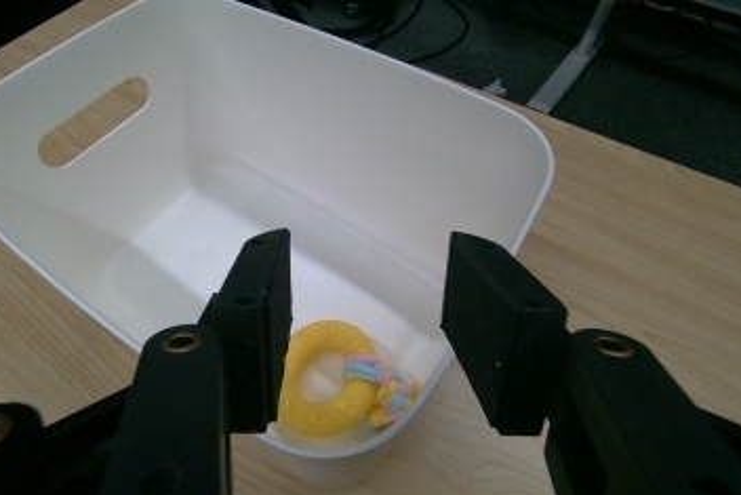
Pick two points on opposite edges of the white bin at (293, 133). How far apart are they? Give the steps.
Actual size ≈ 24.0 cm
Opposite edges: (125, 339), (352, 47)
Size in the image = √((352 − 125)² + (339 − 47)²) = 370 px
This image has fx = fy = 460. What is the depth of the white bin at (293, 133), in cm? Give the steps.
Distance from the camera = focal length × actual size ÷ size in the image = 460 × 24.0 ÷ 370 = 29.8 cm
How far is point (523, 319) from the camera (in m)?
0.072
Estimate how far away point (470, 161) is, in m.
0.249
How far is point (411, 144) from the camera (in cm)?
27.2
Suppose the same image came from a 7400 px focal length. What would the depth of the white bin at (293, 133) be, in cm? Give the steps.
Distance from the camera = focal length × actual size ÷ size in the image = 7400 × 24.0 ÷ 370 = 480.0 cm
